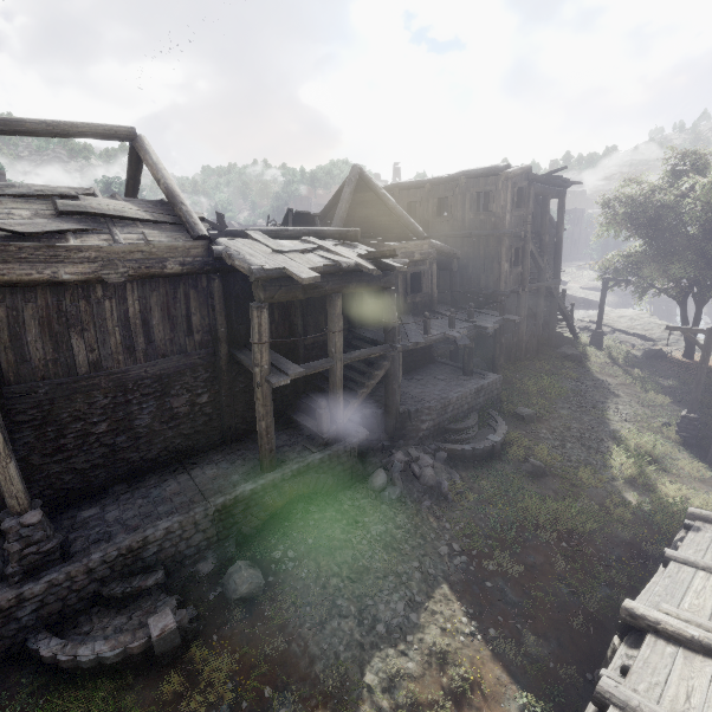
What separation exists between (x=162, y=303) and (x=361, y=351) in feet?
18.0

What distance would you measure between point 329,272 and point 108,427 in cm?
667

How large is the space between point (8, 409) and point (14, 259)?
3.13 m

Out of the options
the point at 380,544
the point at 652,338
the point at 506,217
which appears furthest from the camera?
the point at 652,338

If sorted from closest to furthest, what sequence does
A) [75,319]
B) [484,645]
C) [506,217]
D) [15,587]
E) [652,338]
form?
1. [15,587]
2. [484,645]
3. [75,319]
4. [506,217]
5. [652,338]

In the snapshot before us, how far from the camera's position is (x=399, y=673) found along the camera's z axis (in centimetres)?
730

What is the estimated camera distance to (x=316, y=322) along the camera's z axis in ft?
42.1

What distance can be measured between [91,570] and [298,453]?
5.10 metres

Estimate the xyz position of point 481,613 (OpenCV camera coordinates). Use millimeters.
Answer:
(2848, 5794, 8514)

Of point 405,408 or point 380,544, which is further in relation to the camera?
point 405,408

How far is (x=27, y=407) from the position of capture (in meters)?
8.26

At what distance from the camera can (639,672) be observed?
574cm

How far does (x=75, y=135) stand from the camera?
10986mm

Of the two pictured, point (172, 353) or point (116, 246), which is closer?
point (116, 246)

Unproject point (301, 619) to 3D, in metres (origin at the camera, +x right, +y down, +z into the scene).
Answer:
(-1.15, 5.53, 7.99)

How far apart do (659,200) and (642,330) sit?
1134cm

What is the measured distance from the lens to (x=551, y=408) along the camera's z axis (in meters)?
16.9

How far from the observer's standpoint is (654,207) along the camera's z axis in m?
22.5

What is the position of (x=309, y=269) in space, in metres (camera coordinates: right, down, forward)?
(-1.11, -2.09, 9.09)

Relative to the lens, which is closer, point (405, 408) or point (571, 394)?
point (405, 408)

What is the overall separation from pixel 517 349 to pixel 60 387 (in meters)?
19.9

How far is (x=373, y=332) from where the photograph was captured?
13.4 m

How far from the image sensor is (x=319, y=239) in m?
12.7
